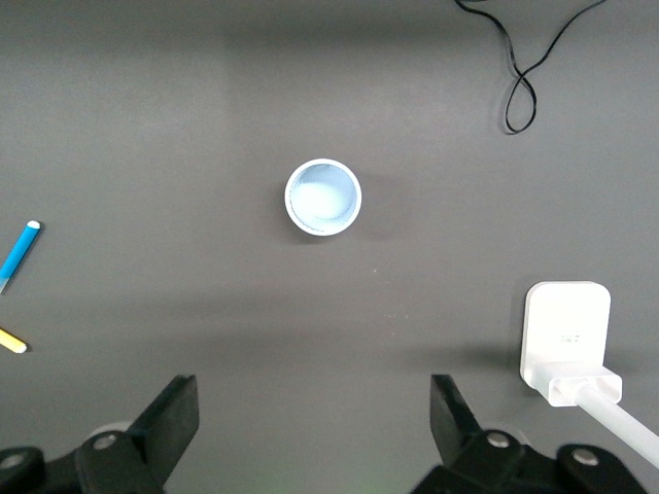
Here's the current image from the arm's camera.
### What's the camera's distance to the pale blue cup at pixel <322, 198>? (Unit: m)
0.560 m

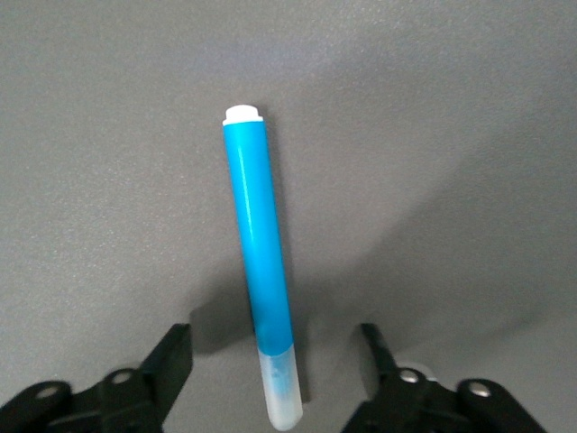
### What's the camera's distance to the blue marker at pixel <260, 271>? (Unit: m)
0.136 m

